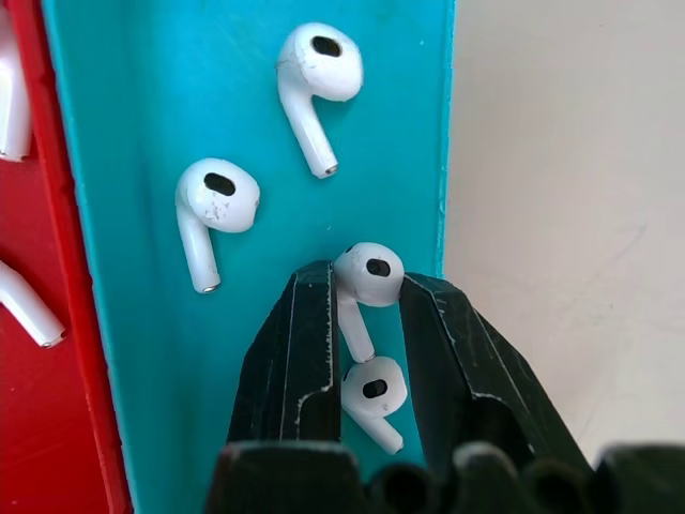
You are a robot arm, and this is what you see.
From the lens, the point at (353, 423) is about 11.4 centimetres away.
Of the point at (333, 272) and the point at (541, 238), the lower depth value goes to the point at (333, 272).
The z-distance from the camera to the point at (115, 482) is 7.9 centimetres.
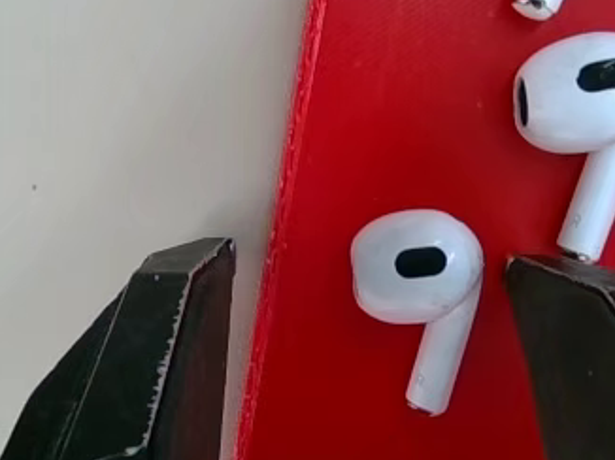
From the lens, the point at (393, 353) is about 11.1 centimetres away.
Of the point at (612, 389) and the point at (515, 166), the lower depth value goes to the point at (612, 389).
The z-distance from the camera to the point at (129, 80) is 10.2 centimetres.
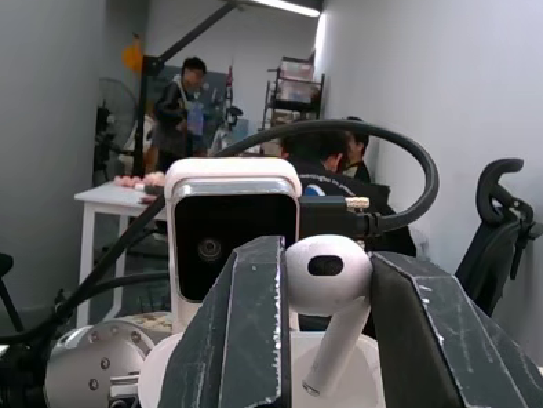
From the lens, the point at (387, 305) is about 8.6 centimetres away.
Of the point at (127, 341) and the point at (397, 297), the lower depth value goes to the point at (397, 297).
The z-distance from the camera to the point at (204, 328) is 6.9 centimetres.
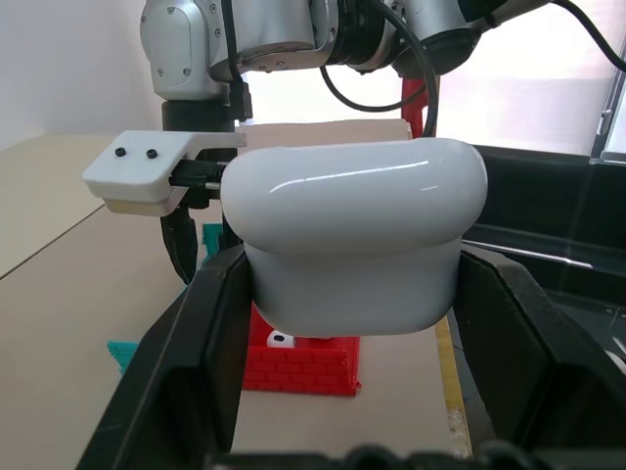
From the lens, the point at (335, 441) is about 18.6 centimetres away.
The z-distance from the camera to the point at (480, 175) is 7.4 centimetres.
